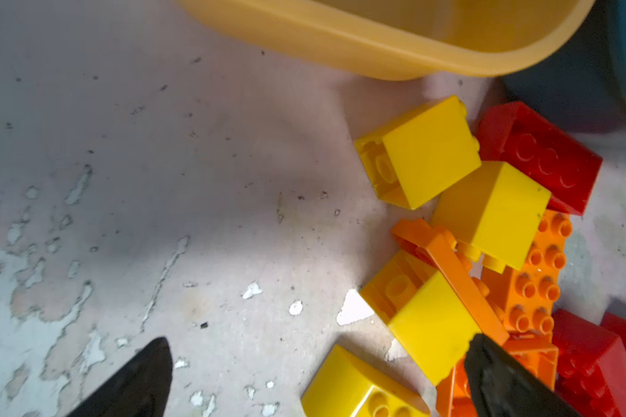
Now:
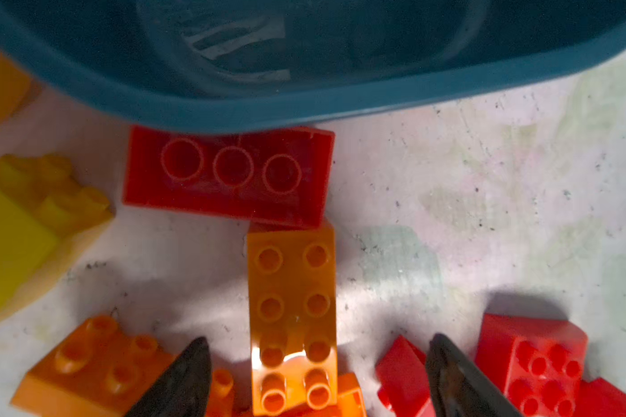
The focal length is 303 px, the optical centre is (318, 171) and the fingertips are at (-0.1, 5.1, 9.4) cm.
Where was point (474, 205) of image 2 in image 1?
[619, 235]
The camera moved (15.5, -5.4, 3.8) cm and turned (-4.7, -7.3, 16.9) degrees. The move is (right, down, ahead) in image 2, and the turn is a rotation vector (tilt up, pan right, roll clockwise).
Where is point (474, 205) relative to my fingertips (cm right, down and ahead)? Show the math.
Match in image 1: (619, 235)
Lens distortion: small
Without the rotation = (619, 235) rotated by (4.7, 7.3, -16.9) degrees = (709, 108)
Parallax in x = 709 - 474 = 235 px
Pixels from centre = 709 - 318 = 391 px
Depth = (focal length * move right - pixels from centre * move ahead) / parallax = (303 * 15.5 - 391 * 3.8) / 235 = (4696.5 - 1485.8) / 235 = 3210.7 / 235 = 13.7 cm
Right of the camera = (x - centre x) * depth / focal length = (474 - 318) * 13.7 / 303 = 7.1 cm
Down from the camera = (y - centre y) * depth / focal length = (205 - 171) * 13.7 / 303 = 1.5 cm
Offset = (right, down, depth) - fingertips = (7.1, 1.5, 13.7) - (-0.1, 5.1, 9.4) = (7.2, -3.6, 4.3) cm
Would the fingertips close on that exact spot? no
